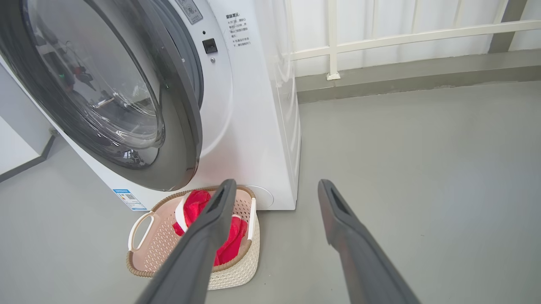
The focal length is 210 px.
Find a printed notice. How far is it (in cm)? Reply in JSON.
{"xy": [124, 194], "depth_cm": 70.3}
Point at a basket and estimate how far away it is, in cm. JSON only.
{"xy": [231, 275], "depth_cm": 44.1}
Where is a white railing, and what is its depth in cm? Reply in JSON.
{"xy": [451, 32], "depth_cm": 101.3}
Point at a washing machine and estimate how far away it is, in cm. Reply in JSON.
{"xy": [157, 77], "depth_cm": 25.7}
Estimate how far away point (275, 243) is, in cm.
58.3
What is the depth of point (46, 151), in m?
1.51
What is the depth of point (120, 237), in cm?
72.3
